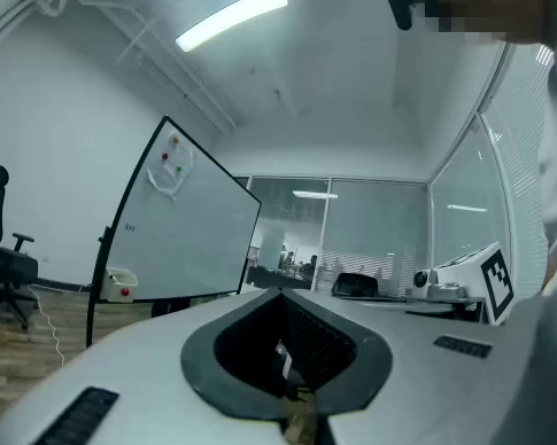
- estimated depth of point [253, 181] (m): 2.68
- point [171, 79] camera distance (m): 1.94
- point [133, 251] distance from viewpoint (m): 0.66
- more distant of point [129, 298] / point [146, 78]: point [146, 78]
